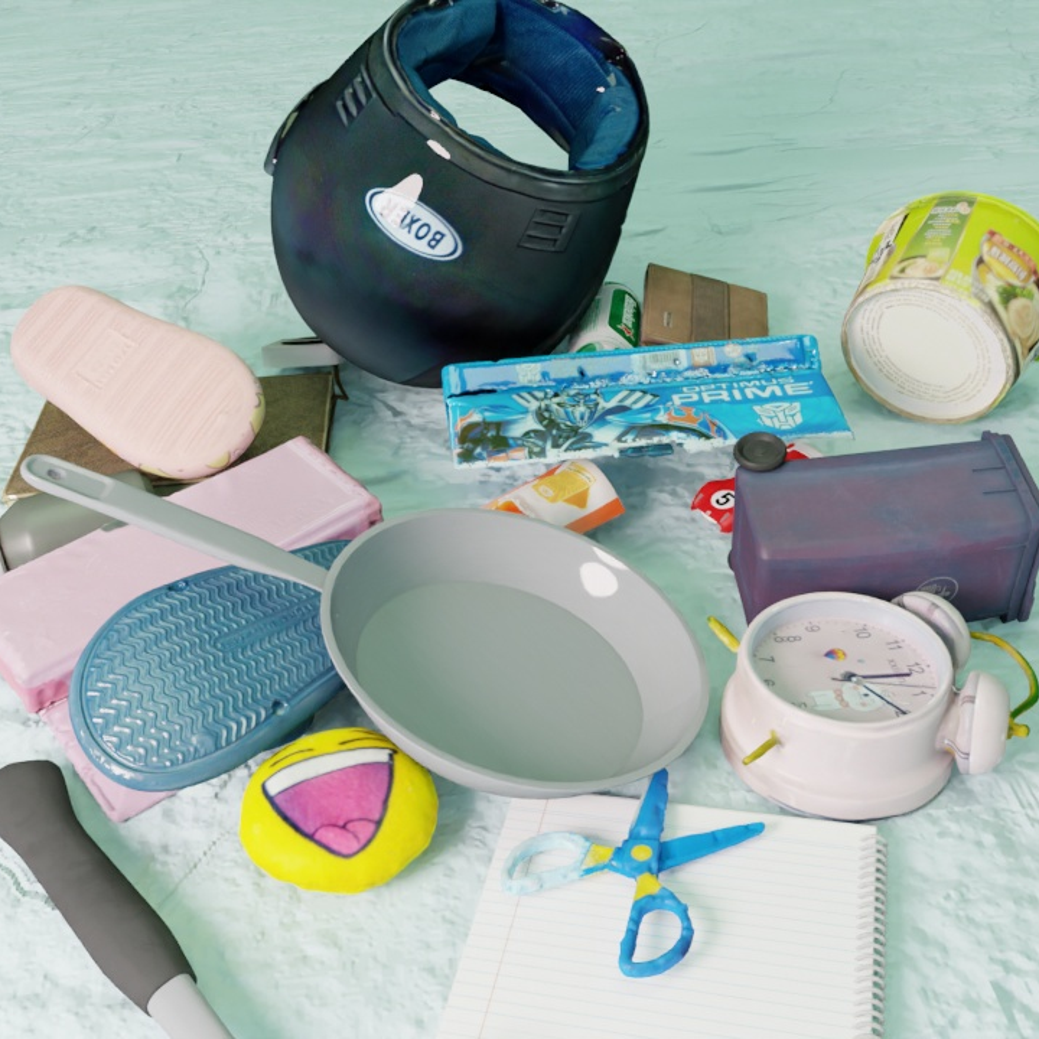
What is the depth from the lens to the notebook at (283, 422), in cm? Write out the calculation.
Opposite edges: (18, 461), (334, 418)
Real span across the line of sight ~ 22.5 cm
Span in the image = sqrt((334 - 18)**2 + (461 - 418)**2) = 319 px
Focal length ~ 1320 px
Distance from the camera = focal length * real span / span in the image = 1320 * 22.5 / 319 = 93.1 cm
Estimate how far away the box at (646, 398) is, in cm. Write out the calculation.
Opposite edges: (446, 419), (828, 382)
Real span across the line of sight ~ 24.6 cm
Span in the image = sqrt((828 - 446)**2 + (419 - 382)**2) = 384 px
Distance from the camera = focal length * real span / span in the image = 1320 * 24.6 / 384 = 84.6 cm
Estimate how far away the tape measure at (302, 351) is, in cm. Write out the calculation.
Opposite edges: (263, 362), (340, 357)
Real span across the line of sight ~ 6.0 cm
Span in the image = sqrt((340 - 263)**2 + (362 - 357)**2) = 77 px
Distance from the camera = focal length * real span / span in the image = 1320 * 6.0 / 77 = 102.9 cm
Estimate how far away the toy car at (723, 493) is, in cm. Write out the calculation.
Opposite edges: (707, 520), (799, 442)
Real span across the line of sight ~ 7.7 cm
Span in the image = sqrt((799 - 707)**2 + (520 - 442)**2) = 121 px
Distance from the camera = focal length * real span / span in the image = 1320 * 7.7 / 121 = 84.0 cm
